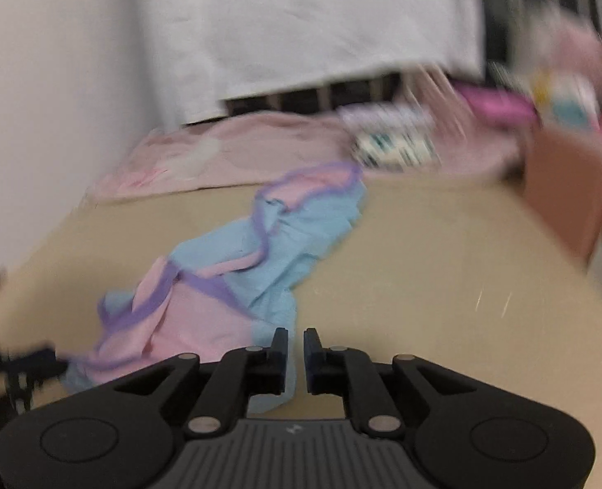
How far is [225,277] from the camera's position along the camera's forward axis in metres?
0.289

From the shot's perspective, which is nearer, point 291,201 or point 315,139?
point 291,201

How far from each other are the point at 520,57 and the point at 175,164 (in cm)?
82.8

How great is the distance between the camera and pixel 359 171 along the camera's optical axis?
47.5 centimetres

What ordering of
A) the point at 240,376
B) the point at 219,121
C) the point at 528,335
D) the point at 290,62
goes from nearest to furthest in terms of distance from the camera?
1. the point at 240,376
2. the point at 528,335
3. the point at 290,62
4. the point at 219,121

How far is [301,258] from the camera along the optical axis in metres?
0.311

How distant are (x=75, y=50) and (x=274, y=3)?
484 millimetres

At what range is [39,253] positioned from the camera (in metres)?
0.409

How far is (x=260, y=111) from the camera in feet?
2.501

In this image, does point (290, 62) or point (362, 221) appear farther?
point (290, 62)

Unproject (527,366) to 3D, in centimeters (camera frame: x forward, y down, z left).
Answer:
(17.1, 8.8, -17.1)

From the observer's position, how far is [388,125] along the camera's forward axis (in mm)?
448

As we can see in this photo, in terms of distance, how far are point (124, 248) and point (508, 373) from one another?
0.451m

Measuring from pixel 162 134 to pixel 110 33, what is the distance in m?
0.359

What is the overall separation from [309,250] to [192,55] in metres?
0.624

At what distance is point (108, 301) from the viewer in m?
0.269

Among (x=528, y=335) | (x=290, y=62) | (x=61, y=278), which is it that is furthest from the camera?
(x=290, y=62)

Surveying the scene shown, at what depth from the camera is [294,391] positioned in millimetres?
176

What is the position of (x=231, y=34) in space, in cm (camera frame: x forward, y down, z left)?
(60.1, -50.8, 16.4)

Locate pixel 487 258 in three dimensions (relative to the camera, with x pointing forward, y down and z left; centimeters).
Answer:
(28.4, 1.2, -19.8)

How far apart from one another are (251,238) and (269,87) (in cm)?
49.9

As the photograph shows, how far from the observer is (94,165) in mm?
614
